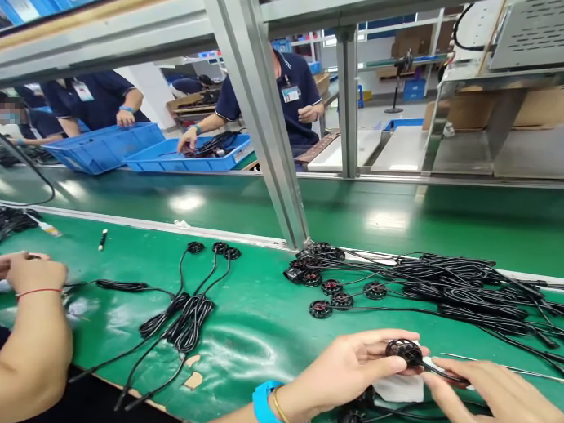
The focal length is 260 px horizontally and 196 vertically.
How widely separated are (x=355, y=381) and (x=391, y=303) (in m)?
0.211

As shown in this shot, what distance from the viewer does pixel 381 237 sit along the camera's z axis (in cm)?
88.2

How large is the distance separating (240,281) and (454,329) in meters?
0.389

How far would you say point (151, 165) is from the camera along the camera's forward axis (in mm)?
1275

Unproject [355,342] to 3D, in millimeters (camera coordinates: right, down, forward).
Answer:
(82, 194, 256)

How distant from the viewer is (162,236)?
733 millimetres

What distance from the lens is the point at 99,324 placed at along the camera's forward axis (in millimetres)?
486

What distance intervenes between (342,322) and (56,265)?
58.1cm

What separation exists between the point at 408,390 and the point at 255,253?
1.405 feet

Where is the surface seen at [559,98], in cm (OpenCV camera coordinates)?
(102.8, -55.1, 96.5)

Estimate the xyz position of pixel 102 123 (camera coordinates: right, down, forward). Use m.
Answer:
(-1.045, -0.665, 1.719)

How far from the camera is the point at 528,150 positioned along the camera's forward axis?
861 mm

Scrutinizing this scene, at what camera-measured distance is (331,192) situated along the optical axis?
84.0 centimetres

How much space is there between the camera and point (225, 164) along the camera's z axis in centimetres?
110.7

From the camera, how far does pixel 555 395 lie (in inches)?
9.50

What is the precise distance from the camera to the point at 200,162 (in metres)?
1.144

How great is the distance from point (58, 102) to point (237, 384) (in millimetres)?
2141
